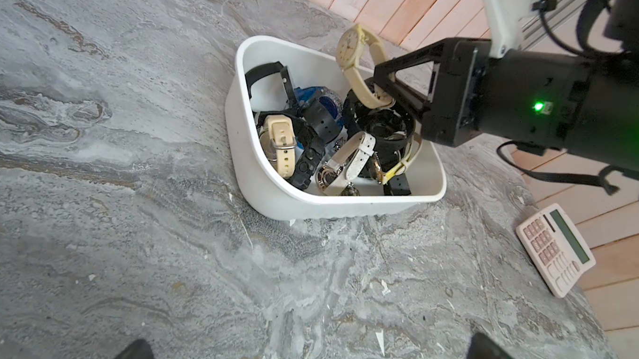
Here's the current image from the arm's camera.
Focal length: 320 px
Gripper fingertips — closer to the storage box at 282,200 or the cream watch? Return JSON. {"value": "storage box"}
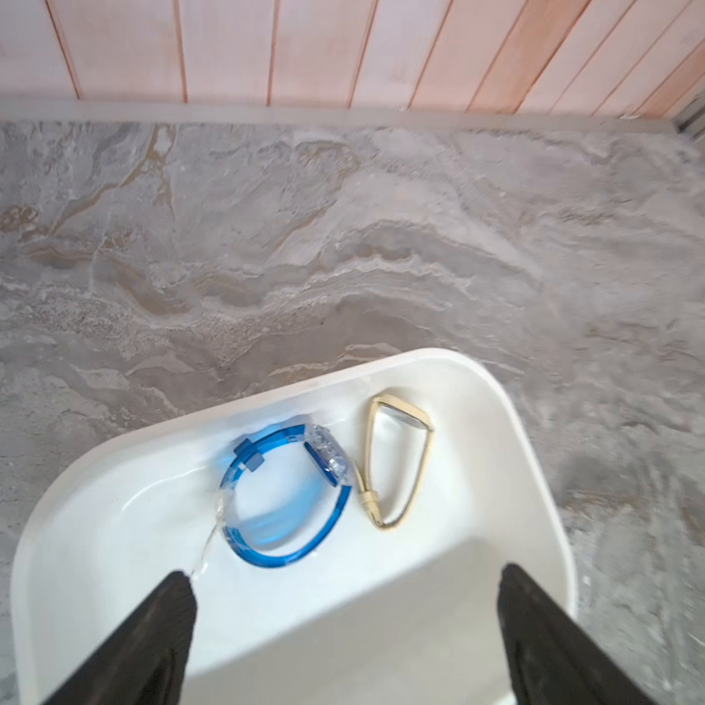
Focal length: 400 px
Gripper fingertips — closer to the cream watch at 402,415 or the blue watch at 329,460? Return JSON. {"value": "blue watch"}
